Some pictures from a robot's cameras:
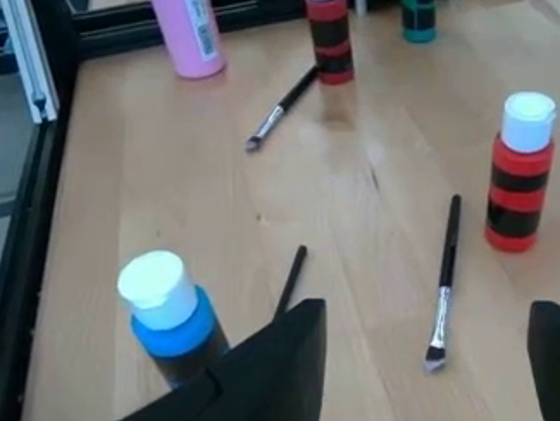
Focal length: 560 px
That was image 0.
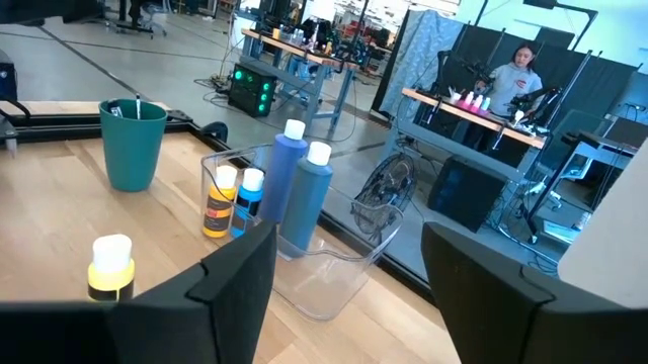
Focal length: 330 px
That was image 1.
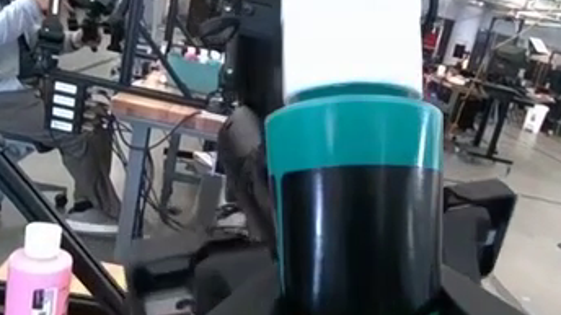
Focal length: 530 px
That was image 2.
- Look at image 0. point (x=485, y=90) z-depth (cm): 46.7
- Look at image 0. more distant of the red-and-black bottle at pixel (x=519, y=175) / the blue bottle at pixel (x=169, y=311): red-and-black bottle
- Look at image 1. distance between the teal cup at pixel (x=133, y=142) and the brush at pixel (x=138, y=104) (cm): 7.9
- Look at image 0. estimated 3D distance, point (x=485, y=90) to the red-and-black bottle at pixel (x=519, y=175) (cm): 19.7
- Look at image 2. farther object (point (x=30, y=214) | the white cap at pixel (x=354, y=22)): point (x=30, y=214)
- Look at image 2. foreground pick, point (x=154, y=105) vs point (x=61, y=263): point (x=61, y=263)
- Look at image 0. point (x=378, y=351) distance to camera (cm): 30.5
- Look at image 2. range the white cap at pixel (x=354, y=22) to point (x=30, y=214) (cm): 50.1
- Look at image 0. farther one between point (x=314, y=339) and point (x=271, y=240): point (x=271, y=240)
